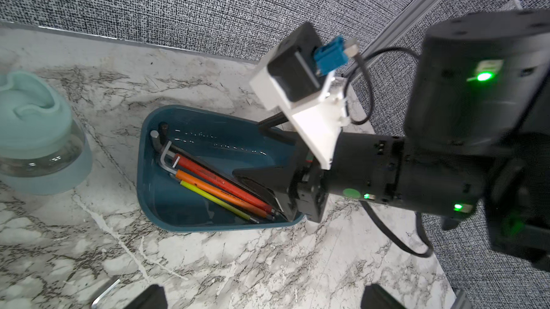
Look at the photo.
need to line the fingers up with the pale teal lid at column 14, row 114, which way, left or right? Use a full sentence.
Aligning the TCP with the pale teal lid at column 14, row 114 requires a shift to the left.
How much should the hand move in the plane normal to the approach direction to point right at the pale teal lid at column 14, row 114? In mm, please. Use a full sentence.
In the gripper frame, pointing the fingers straight at the pale teal lid at column 14, row 114 calls for a shift of 190 millimeters left and 56 millimeters up.
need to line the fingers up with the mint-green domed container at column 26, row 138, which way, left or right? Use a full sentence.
Aligning the TCP with the mint-green domed container at column 26, row 138 requires a shift to the left.
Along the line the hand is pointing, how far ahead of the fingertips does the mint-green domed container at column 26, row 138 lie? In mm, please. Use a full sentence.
The along-axis distance from the fingertips to the mint-green domed container at column 26, row 138 works out to 96 millimeters.
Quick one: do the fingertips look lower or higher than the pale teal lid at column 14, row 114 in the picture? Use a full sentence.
The fingertips are lower in the picture.
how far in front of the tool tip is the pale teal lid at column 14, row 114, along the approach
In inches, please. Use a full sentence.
Along where the gripper points, the separation between its tips and the pale teal lid at column 14, row 114 is 4.0 inches.
